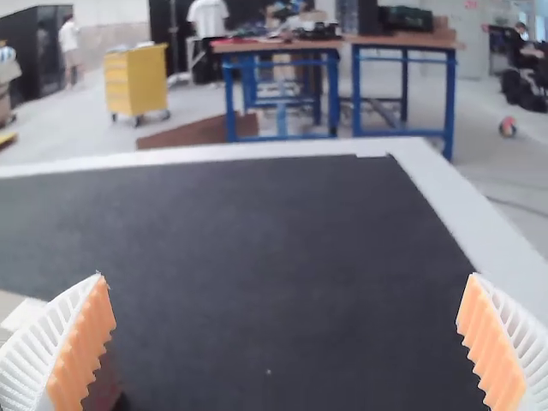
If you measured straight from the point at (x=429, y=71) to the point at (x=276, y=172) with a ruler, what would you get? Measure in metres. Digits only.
5.73
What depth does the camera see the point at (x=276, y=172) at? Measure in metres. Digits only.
0.87
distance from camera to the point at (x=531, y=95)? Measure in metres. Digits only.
4.99
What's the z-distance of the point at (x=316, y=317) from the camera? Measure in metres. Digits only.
0.46
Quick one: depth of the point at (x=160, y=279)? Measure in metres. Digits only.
0.54
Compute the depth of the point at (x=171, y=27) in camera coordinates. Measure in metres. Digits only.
5.84
